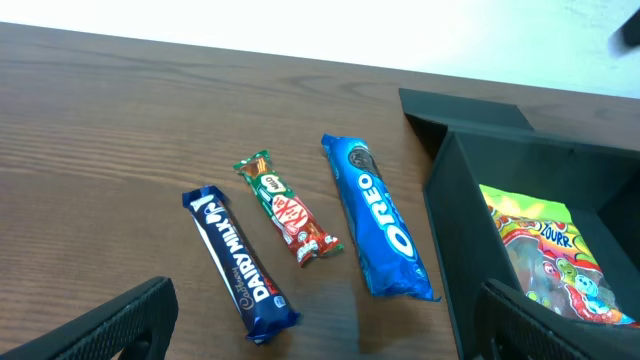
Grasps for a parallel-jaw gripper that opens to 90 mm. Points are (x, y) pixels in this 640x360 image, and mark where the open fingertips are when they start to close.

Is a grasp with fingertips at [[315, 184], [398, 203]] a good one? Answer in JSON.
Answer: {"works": true}

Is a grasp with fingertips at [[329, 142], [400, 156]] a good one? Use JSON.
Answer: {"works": false, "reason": "misses"}

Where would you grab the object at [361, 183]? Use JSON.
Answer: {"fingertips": [[322, 220], [403, 206]]}

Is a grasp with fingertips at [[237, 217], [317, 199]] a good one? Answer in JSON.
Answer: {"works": true}

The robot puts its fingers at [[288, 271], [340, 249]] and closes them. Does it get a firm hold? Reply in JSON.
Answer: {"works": false, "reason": "off_balance"}

